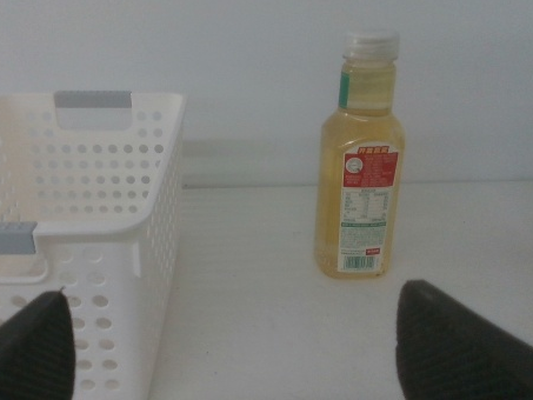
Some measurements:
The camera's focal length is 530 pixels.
the juice bottle at (358, 164) depth estimate: 41 centimeters.
the dustbin at (101, 164) camera depth: 52 centimeters.
the dustbin at (101, 164) left-right relation to gripper: Left.
end effector lateral offset to the juice bottle at (358, 164): Right 10 centimeters.
